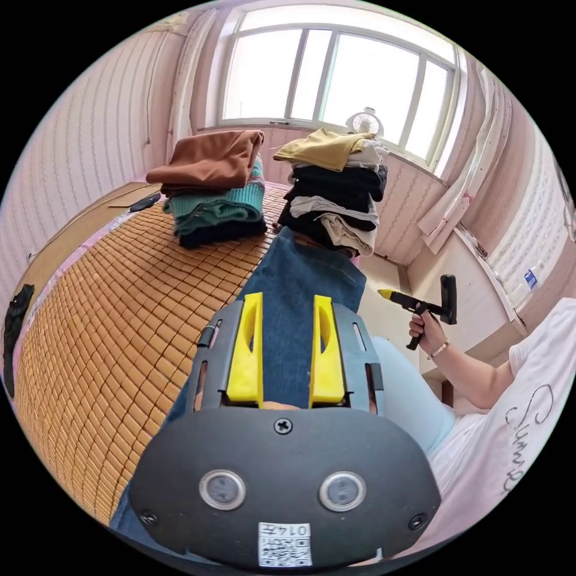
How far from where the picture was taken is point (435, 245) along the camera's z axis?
3.535ft

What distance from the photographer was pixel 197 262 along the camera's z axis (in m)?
0.43

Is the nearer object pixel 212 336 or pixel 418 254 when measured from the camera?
pixel 212 336

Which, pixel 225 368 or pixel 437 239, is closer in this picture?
pixel 225 368

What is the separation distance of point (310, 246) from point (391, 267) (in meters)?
1.50

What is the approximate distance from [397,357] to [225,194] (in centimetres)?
60.4

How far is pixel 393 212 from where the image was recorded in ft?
4.16

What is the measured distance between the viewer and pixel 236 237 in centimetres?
51.4

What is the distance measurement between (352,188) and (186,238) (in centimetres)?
52.1

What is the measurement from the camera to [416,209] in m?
1.14

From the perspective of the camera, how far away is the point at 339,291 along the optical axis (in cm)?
42.2

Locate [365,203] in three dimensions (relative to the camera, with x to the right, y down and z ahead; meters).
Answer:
(0.236, -0.279, 0.448)

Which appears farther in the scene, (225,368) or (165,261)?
(165,261)

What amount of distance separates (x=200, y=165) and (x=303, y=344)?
56.8 centimetres

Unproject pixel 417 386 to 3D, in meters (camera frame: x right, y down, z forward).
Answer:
(0.299, 0.213, 0.290)

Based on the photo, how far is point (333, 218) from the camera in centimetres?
47.0

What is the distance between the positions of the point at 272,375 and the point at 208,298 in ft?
0.73

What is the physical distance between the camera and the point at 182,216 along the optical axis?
0.38m

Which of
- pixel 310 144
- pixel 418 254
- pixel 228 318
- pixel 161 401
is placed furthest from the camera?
pixel 418 254

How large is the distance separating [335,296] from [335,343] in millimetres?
339

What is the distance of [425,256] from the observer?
128.7 centimetres

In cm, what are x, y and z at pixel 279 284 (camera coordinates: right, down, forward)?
(-2.4, -2.3, 39.9)

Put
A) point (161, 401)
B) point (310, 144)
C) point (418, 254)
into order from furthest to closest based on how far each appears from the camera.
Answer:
point (418, 254) → point (310, 144) → point (161, 401)
